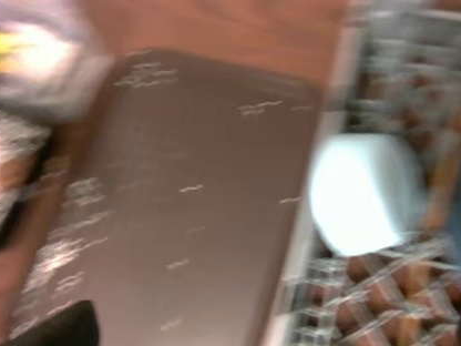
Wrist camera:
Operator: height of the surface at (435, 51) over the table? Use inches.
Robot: 1.0 inches.
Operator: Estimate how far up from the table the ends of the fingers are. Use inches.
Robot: 12.4 inches.
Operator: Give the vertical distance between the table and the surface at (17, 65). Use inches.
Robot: 0.8 inches.
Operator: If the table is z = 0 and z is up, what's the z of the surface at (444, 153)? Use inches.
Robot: 0.7 inches.
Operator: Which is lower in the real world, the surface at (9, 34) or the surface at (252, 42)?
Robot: The surface at (252, 42).
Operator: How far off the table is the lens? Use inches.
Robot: 16.4 inches.
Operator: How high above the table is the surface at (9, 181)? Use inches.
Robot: 0.9 inches.
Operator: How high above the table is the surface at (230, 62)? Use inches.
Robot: 0.0 inches.
